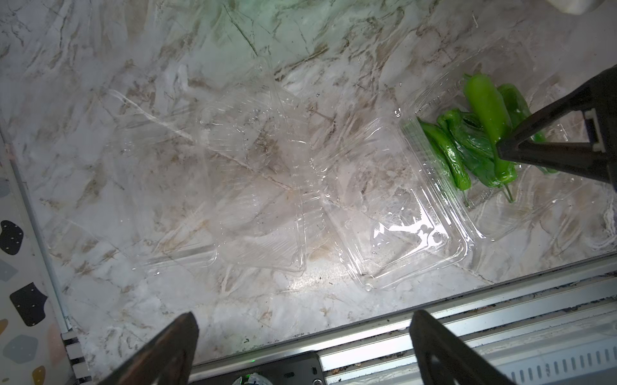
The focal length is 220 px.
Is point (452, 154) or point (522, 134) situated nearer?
point (522, 134)

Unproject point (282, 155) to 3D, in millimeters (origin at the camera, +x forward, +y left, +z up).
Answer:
(280, 30, 53)

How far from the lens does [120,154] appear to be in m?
0.285

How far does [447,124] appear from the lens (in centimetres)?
25.7

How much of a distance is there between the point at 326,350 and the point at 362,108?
11.99 inches

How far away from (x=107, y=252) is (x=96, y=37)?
0.262 meters

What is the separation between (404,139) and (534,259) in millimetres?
225

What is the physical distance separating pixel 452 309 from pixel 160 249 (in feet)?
1.304

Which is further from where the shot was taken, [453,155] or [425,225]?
[425,225]

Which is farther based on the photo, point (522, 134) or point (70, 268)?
point (70, 268)

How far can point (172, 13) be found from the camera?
0.894ft

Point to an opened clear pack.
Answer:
(400,240)

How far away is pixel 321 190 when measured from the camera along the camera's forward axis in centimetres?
28.1

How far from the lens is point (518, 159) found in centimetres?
19.2

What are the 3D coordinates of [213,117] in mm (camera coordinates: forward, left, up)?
(279, 118, 99)

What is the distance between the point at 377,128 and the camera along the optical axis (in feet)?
0.901

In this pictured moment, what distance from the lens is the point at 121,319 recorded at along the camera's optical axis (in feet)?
0.986

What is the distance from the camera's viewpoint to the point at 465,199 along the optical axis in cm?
27.7
